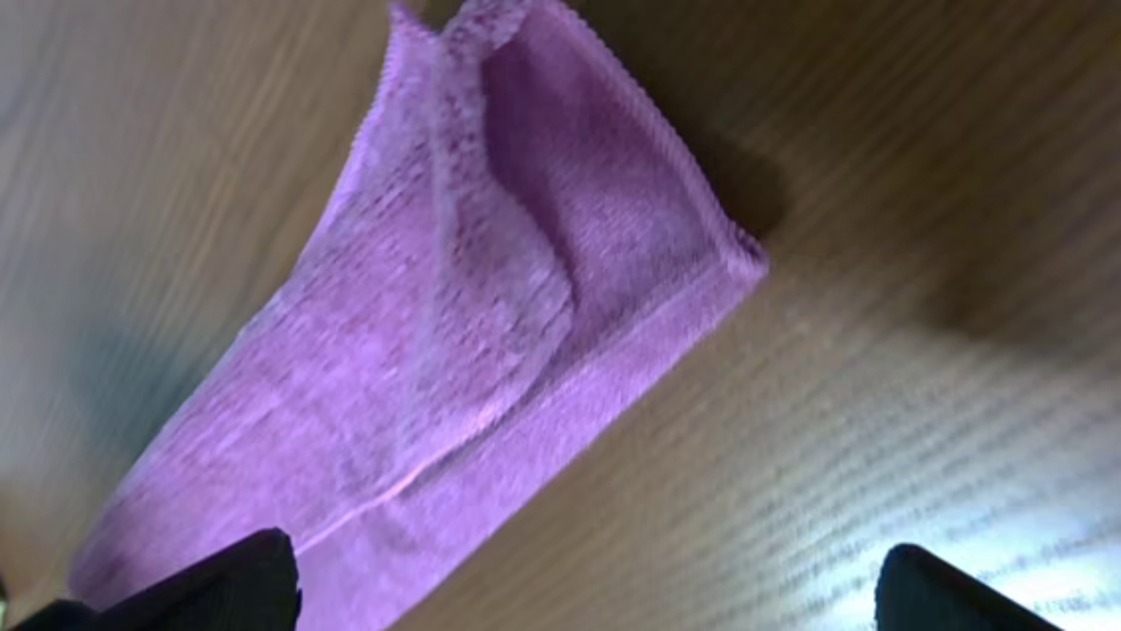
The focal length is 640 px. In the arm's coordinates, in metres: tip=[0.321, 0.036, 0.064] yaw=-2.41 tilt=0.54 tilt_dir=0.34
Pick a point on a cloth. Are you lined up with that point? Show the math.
Cloth: at (530, 258)
Where the gripper would land: (732, 433)
Error right in the picture ≈ -0.046 m
Error up in the picture ≈ 0.043 m
Picture right, in the arm's axes = (cos(yaw), sin(yaw)) = (cos(-2.41), sin(-2.41)) = (-0.744, -0.668)
Picture up, in the arm's axes = (-sin(yaw), cos(yaw)) = (0.668, -0.744)
Move = error right × picture right + error up × picture up = -0.046 × (-0.744, -0.668) + 0.043 × (0.668, -0.744) = (0.063, -0.001) m
Goal = tip + move = (0.321, 0.036) + (0.063, -0.001) = (0.384, 0.035) m
Distance to move = √(0.063² + (-0.001)²) = 0.063 m
Lined up (within 0.02 m)? 0.063 ≥ 0.02, so no
